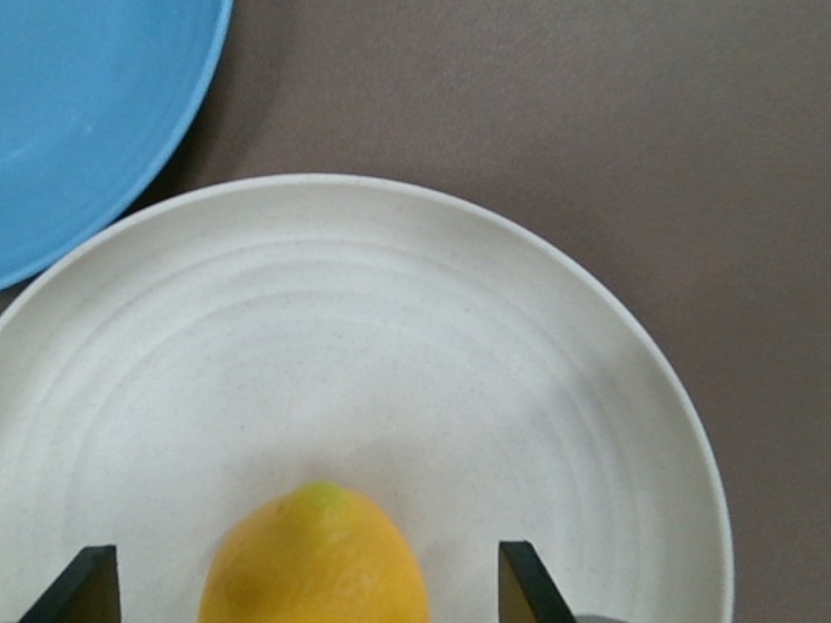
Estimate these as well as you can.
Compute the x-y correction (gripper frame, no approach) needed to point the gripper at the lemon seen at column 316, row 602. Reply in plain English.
The planar move that aligns the end effector with the lemon seen at column 316, row 602 is 3 mm right and 3 mm down.
